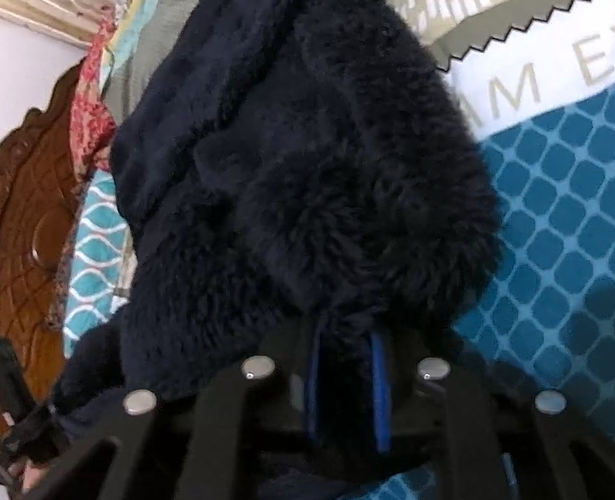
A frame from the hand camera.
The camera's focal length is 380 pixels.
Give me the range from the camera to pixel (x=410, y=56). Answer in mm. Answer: 145 mm
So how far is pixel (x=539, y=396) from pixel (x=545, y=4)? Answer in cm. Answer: 14.2 cm
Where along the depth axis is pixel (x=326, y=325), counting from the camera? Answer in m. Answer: 0.105 m
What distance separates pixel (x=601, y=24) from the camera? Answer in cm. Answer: 8.5 cm
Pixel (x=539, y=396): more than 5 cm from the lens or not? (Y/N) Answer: Y
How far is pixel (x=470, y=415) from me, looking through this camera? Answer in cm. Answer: 6.6 cm
